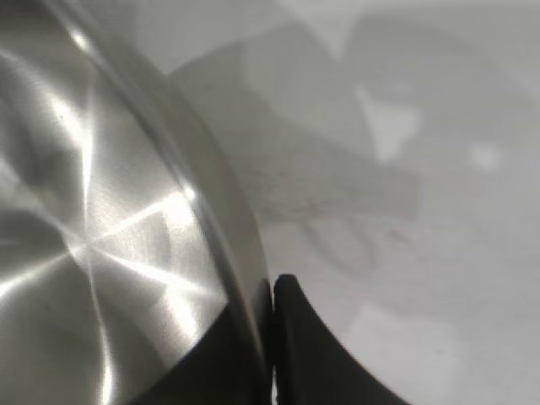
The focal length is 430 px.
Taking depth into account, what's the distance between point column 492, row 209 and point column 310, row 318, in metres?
0.135 m

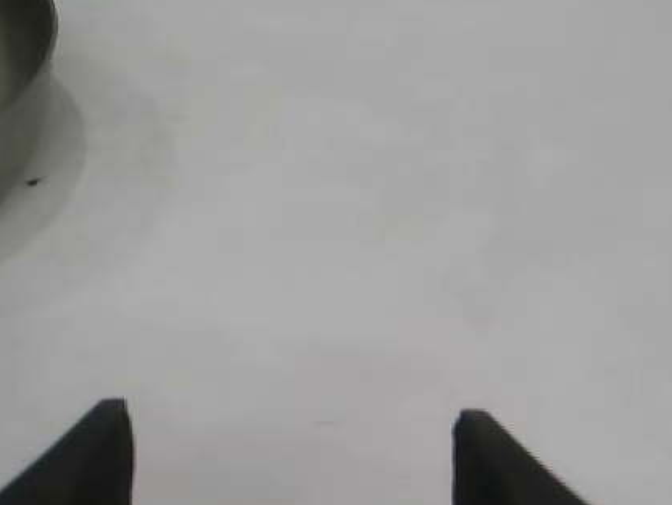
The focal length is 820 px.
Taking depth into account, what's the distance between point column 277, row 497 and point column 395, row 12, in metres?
0.324 m

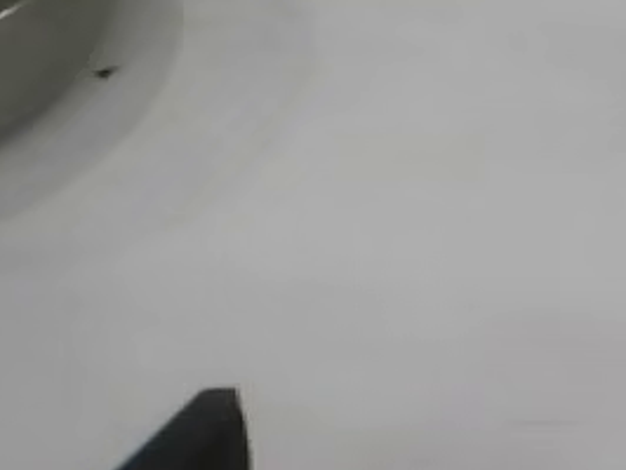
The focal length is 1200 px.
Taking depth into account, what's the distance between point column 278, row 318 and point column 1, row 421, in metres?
0.082 m

